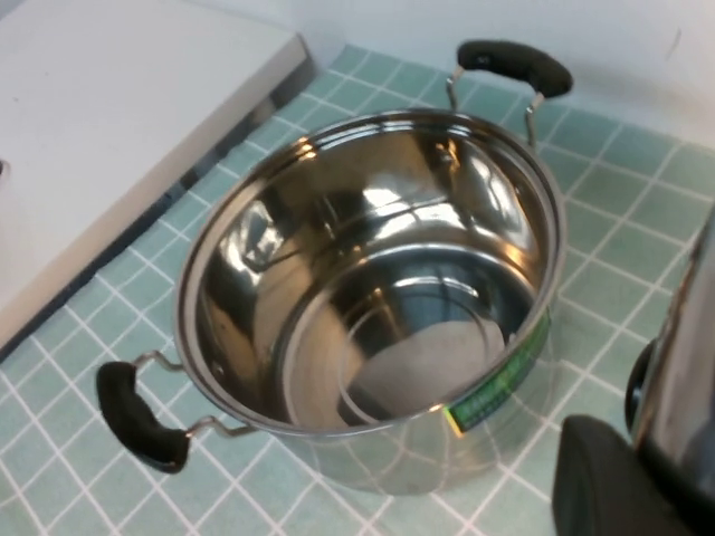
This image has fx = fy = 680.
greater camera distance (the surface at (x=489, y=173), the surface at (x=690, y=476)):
surface at (x=489, y=173)
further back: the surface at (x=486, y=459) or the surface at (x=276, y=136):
surface at (x=276, y=136)
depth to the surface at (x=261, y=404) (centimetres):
44.6
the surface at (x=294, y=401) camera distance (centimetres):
46.7
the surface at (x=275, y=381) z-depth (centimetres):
47.2
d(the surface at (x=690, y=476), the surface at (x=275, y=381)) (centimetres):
38.8
